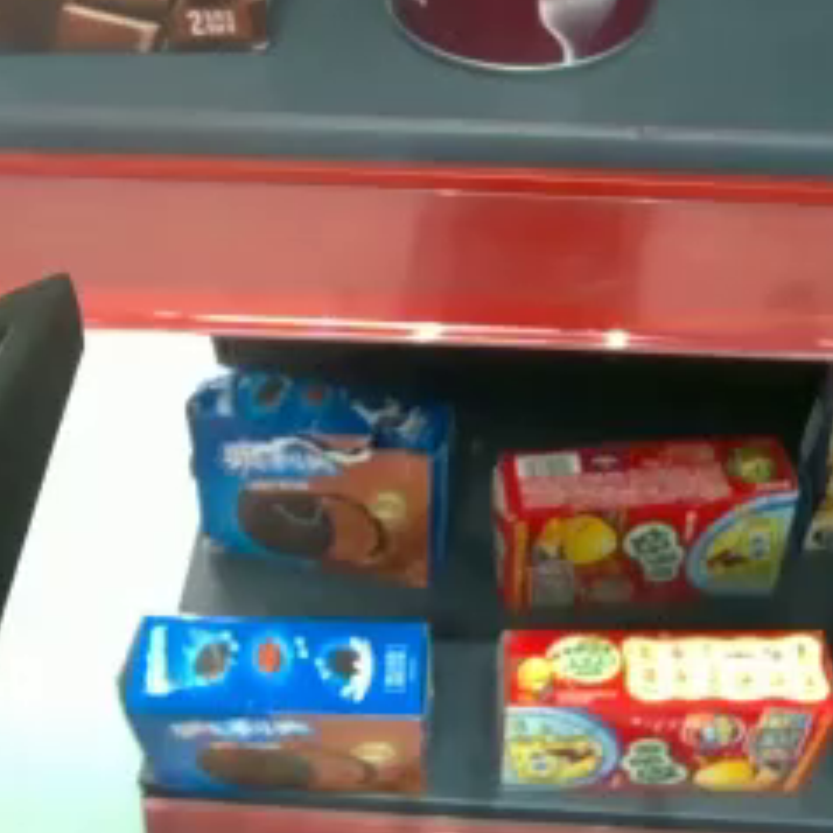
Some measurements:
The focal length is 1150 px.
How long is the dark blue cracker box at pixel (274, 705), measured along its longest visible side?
approximately 136 millimeters

